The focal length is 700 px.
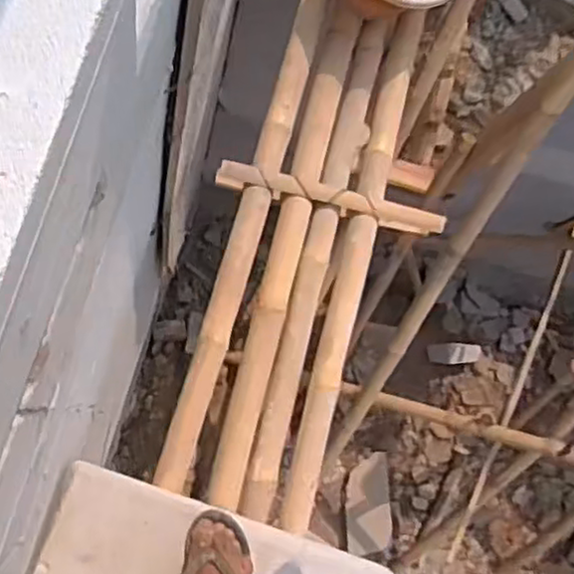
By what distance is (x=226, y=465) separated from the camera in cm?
139.0

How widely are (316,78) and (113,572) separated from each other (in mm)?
1065

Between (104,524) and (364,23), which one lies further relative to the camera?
(364,23)

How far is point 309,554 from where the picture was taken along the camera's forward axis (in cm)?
123.7

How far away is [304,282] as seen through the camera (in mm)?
1468

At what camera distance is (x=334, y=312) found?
1.465 metres

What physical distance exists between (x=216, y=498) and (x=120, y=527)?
0.875 ft

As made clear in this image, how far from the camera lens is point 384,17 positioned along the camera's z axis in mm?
1594

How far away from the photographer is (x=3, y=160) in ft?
1.167

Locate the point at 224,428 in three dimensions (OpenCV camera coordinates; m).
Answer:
(-0.131, 0.283, 1.403)

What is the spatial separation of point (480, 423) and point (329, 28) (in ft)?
5.415

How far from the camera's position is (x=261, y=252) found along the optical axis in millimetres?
1517

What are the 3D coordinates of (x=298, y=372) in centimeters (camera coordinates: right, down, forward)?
(1.7, 17.2, 143.5)

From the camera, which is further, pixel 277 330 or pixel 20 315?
pixel 277 330

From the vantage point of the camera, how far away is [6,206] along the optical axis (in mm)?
353

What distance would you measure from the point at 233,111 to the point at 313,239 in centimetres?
144.0

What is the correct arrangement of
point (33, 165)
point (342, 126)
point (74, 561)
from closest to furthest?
point (33, 165)
point (74, 561)
point (342, 126)

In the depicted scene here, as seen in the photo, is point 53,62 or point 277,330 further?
point 277,330

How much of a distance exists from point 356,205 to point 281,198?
157mm

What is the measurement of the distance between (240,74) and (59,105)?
2.410 metres

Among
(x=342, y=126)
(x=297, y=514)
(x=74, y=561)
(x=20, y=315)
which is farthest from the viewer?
(x=342, y=126)

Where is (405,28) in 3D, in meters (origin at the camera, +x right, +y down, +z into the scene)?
(0.251, -0.569, 1.575)

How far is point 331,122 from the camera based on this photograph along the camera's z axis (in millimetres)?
1510
